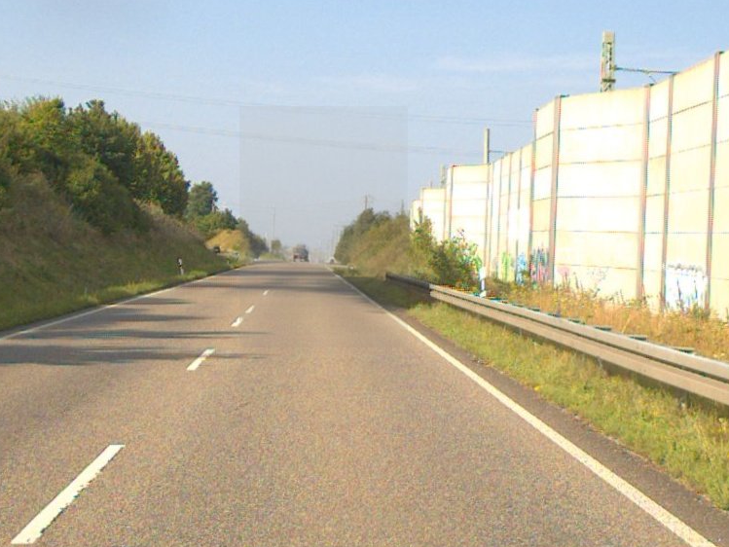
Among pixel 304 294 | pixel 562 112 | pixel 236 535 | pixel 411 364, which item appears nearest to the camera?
pixel 236 535

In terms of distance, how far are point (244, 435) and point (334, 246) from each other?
80.9 feet

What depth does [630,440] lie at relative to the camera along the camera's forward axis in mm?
12787

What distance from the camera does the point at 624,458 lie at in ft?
40.3

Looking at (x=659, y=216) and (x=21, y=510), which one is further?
(x=659, y=216)

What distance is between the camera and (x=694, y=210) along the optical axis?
38.9 m

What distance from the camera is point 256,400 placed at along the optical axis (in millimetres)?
16994

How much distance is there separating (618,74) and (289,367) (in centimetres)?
3199

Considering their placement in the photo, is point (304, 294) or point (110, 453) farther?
point (304, 294)

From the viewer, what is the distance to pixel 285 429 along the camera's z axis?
14.1 m

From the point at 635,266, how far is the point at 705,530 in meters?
37.0

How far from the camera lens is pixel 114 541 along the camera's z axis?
8.44 metres

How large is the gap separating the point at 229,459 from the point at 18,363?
10513 mm

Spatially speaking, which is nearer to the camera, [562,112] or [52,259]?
[562,112]

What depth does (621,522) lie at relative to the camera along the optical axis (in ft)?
30.4

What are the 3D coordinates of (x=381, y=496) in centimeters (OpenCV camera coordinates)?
(11, 137, 1017)

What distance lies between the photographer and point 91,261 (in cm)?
7321

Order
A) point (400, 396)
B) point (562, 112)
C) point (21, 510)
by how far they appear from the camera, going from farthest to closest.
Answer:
point (562, 112), point (400, 396), point (21, 510)

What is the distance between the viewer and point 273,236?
38.3 m

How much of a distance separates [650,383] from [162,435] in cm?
598

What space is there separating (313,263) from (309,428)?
2434cm

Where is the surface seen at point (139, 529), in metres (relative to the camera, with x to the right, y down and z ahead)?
(-1.27, 1.37, 8.87)

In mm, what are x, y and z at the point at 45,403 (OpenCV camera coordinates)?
(-3311, 1282, 16291)
